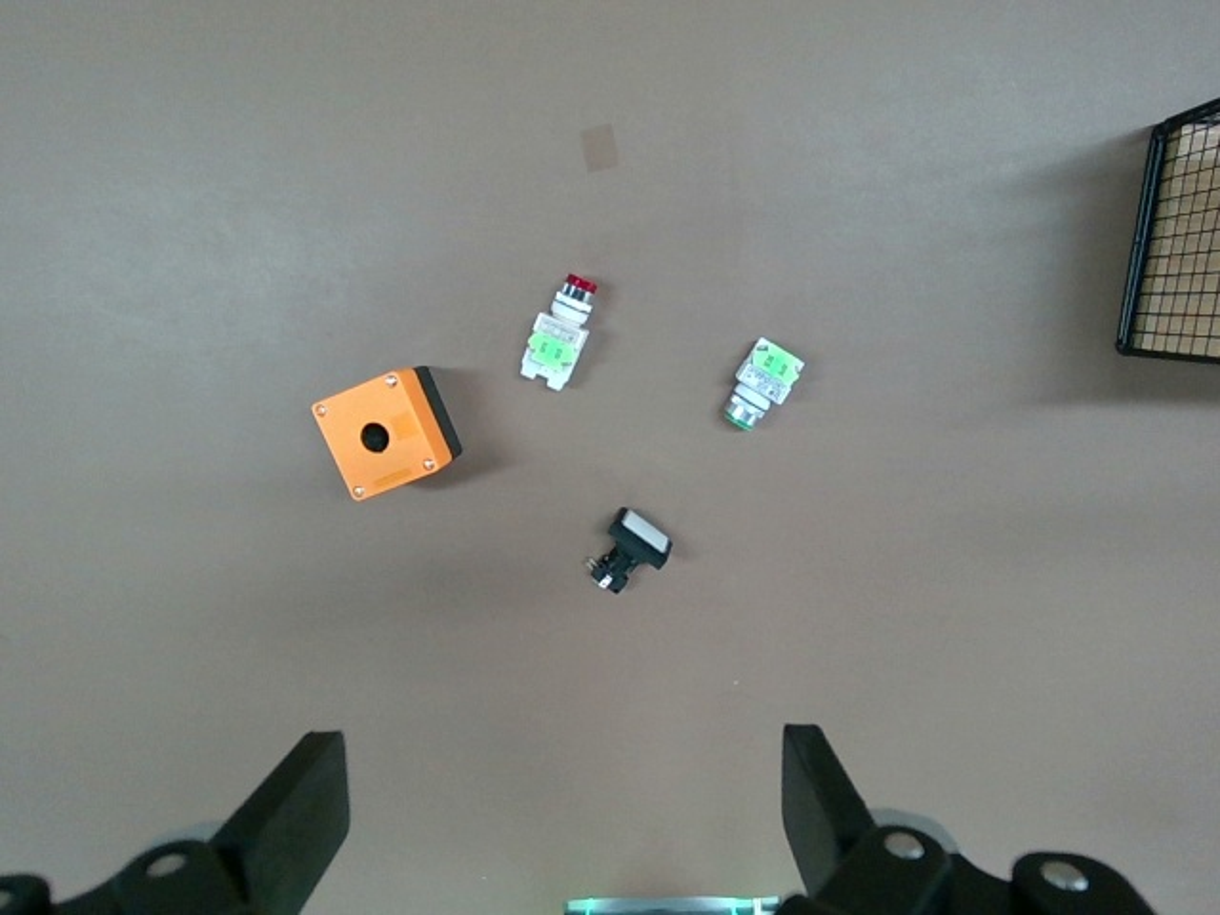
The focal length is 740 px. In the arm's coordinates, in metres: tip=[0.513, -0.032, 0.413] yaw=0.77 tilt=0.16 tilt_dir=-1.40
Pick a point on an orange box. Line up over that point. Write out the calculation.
Orange box: at (387, 429)
Spot straight below the gripper: (652, 425)
Error right in the picture ≈ -0.185 m
Error up in the picture ≈ 0.011 m
Picture right, in the arm's axes = (cos(yaw), sin(yaw)) = (cos(0.77), sin(0.77)) = (0.718, 0.696)
Picture up, in the arm's axes = (-sin(yaw), cos(yaw)) = (-0.696, 0.718)
Move = error right * picture right + error up * picture up = -0.185 * (0.718, 0.696) + 0.011 * (-0.696, 0.718) = (-0.140, -0.121) m
Target = tip + move = (0.513, -0.032) + (-0.140, -0.121) = (0.373, -0.153) m
Length of the move = sqrt((-0.140)^2 + (-0.121)^2) = 0.185 m
Lined up to begin with (within 0.02 m)? 0.185 >= 0.02, so no
